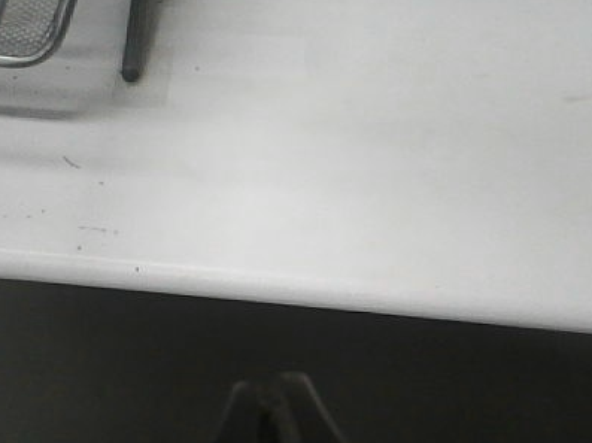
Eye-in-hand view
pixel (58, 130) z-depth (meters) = 0.390
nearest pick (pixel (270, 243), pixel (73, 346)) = pixel (270, 243)
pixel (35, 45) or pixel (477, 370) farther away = pixel (477, 370)
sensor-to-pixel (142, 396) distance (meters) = 1.064
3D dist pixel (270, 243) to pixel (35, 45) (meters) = 0.149
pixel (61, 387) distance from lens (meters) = 1.069
